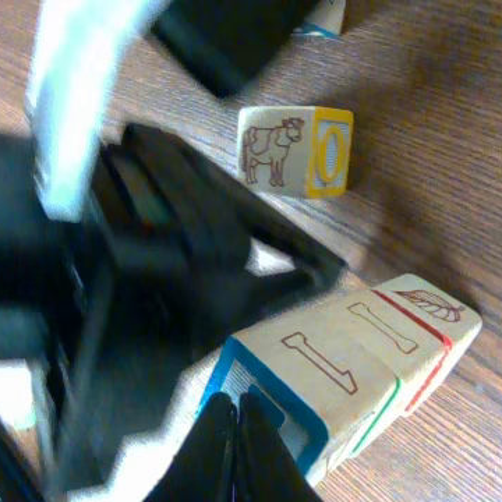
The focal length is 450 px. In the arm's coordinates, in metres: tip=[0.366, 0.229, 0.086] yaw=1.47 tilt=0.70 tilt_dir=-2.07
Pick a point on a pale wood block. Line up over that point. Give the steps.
Pale wood block: pixel (294, 138)
Where the gripper would land: (390, 309)
Gap right in the picture ≈ -0.025 m
Gap up in the picture ≈ 0.061 m
Picture right, in the arm's axes = (cos(yaw), sin(yaw)) = (cos(1.47), sin(1.47)) = (0.101, 0.995)
Picture up, in the arm's axes = (-sin(yaw), cos(yaw)) = (-0.995, 0.101)
Move = gap right · picture right + gap up · picture up = -0.025 · (0.101, 0.995) + 0.061 · (-0.995, 0.101) = (-0.063, -0.019) m
New position = tip + move = (0.366, 0.229) + (-0.063, -0.019) = (0.303, 0.210) m
Length of the move = √((-0.063)² + (-0.019)²) = 0.066 m
Lined up already (within 0.02 m)? 0.066 ≥ 0.02, so no
